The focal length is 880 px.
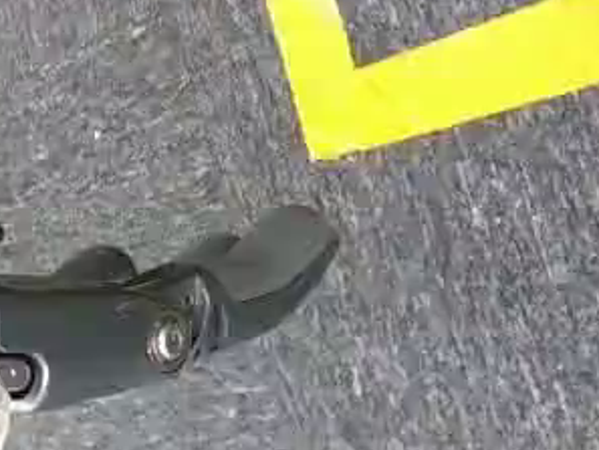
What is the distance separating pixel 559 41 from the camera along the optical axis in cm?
61.1

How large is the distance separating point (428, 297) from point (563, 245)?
4.35 inches

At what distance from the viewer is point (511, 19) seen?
625 mm

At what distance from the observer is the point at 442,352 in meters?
0.71

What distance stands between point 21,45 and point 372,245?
1.469 ft

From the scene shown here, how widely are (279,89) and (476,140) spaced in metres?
0.17

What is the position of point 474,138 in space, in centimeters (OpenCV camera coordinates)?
(11.8, -6.3, 65.7)

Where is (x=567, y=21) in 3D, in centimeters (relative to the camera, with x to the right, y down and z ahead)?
(16.6, -13.2, 60.7)

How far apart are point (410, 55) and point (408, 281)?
172mm

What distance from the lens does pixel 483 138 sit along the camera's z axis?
655 millimetres

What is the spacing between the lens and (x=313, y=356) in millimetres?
780

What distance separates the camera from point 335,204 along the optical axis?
2.413 feet

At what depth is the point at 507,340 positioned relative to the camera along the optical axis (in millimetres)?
679

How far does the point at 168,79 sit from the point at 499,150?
0.31 metres

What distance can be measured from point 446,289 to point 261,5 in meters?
0.27

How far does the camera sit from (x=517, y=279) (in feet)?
2.17

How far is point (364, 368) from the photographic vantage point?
75.5 centimetres

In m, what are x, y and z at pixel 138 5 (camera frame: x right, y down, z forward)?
(-0.151, -0.208, 0.807)
